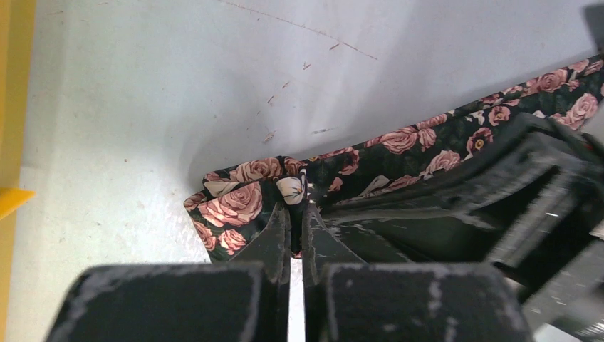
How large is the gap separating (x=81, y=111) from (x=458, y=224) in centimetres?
17.5

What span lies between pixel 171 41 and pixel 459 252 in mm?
165

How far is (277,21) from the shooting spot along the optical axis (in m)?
0.155

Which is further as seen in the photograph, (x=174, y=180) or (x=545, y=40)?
(x=545, y=40)

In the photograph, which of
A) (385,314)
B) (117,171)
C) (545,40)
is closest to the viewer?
(385,314)

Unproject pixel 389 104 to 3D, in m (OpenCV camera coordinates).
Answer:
(0.054, -0.042, 0.191)

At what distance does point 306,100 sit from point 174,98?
0.069 metres

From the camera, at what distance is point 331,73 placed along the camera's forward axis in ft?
0.566

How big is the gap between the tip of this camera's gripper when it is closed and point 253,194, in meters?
0.023

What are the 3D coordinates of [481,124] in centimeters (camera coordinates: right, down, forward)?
(12.0, -3.2, 20.5)

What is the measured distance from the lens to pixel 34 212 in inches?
5.75

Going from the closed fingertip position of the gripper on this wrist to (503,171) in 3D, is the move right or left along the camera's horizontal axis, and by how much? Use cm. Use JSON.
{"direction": "right", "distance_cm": 7.9}

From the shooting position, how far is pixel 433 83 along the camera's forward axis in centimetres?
19.6

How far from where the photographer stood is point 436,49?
189mm

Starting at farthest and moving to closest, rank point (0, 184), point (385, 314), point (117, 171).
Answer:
point (117, 171) > point (0, 184) > point (385, 314)

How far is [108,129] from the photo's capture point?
145 millimetres

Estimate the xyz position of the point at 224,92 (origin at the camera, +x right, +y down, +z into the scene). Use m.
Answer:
(-0.041, -0.040, 0.157)

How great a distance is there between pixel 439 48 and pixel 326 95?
8.0 cm

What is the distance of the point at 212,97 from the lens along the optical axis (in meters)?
0.156

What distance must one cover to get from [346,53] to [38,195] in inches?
6.76

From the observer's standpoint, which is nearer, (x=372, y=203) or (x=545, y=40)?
(x=372, y=203)

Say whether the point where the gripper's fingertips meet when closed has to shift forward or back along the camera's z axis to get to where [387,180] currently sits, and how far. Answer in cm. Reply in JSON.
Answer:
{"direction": "forward", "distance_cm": 4.4}

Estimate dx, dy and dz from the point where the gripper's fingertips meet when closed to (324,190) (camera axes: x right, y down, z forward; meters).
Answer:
(0.014, -0.007, 0.030)

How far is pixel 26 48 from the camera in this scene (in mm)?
124

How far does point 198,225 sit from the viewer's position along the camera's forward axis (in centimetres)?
15.8

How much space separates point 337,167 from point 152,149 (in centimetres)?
10.0
